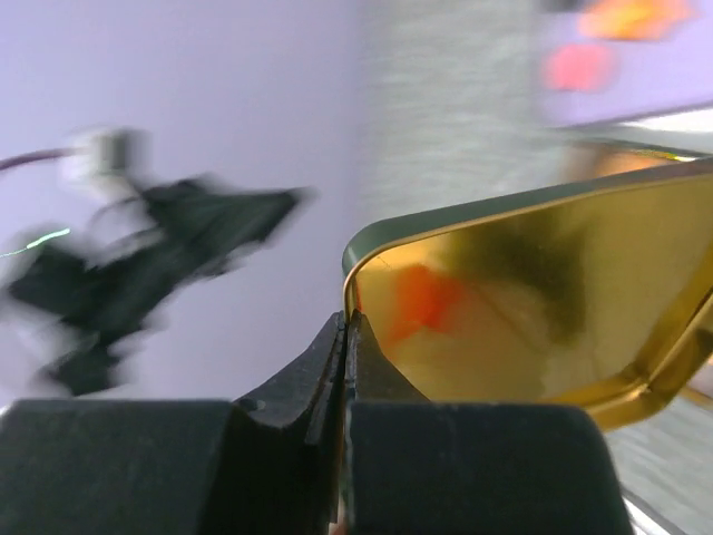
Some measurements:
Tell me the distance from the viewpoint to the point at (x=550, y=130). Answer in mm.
487 millimetres
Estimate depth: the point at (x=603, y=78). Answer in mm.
417 millimetres
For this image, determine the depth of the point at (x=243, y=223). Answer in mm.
333 millimetres
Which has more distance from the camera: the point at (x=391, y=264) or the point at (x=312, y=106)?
the point at (x=312, y=106)
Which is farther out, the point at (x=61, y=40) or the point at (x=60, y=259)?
the point at (x=61, y=40)
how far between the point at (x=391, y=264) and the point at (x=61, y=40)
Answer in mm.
715 millimetres
